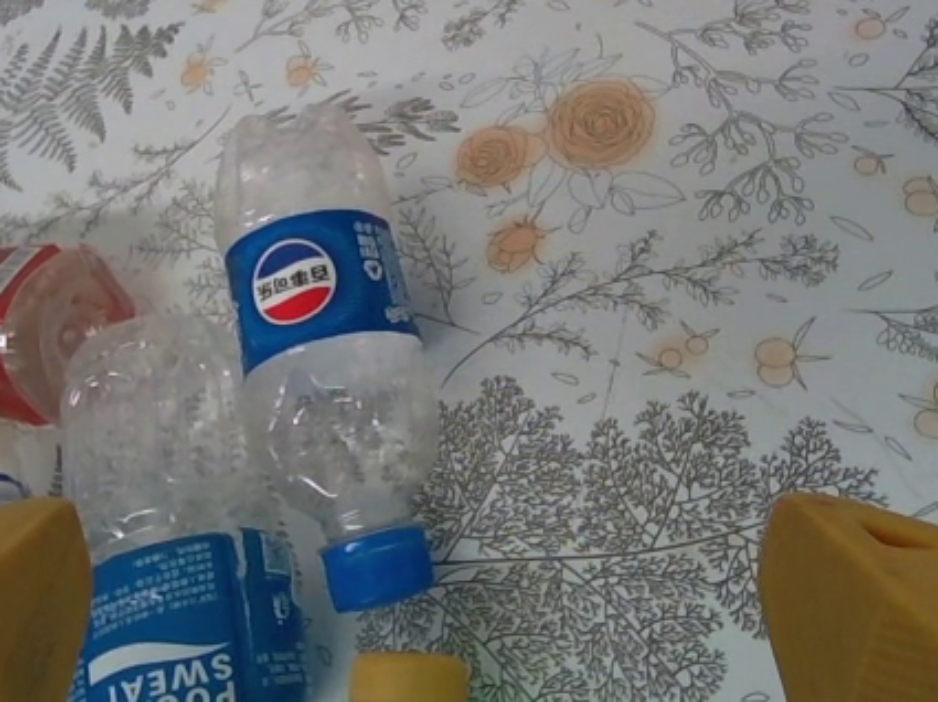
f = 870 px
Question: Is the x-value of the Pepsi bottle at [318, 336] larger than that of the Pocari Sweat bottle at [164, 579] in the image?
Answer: yes

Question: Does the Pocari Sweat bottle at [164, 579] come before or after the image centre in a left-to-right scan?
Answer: before

